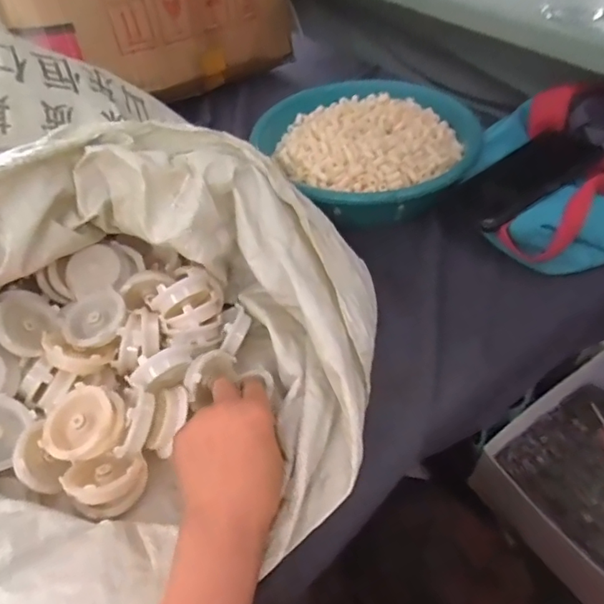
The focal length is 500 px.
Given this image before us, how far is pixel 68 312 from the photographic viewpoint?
45.3cm

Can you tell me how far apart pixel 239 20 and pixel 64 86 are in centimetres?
34.9

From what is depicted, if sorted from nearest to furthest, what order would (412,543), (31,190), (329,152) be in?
(31,190) → (412,543) → (329,152)

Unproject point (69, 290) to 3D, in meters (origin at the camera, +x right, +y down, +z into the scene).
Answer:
(-0.222, -0.011, 0.474)

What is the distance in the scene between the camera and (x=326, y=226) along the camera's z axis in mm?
444

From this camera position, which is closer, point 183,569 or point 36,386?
point 183,569

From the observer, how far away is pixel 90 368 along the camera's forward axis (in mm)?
421

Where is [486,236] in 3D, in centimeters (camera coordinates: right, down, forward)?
(20.1, -7.1, 54.6)

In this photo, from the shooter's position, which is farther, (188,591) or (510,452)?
(510,452)

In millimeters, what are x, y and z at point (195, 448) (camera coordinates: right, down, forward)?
(-74, 102, 345)

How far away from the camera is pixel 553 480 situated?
705mm

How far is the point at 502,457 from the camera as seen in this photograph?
0.743m

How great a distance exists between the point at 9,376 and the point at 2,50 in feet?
1.030

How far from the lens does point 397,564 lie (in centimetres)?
44.7

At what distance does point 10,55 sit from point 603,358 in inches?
35.57

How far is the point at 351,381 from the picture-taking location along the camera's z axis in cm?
38.3

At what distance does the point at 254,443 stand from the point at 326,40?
95.5 centimetres

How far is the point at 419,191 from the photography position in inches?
20.13

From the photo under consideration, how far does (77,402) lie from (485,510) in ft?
2.076

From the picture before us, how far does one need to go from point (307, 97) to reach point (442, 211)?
232 millimetres

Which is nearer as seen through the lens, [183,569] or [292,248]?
[183,569]

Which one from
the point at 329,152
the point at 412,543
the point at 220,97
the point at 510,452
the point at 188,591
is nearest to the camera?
the point at 188,591

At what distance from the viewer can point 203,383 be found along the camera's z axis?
0.432 metres
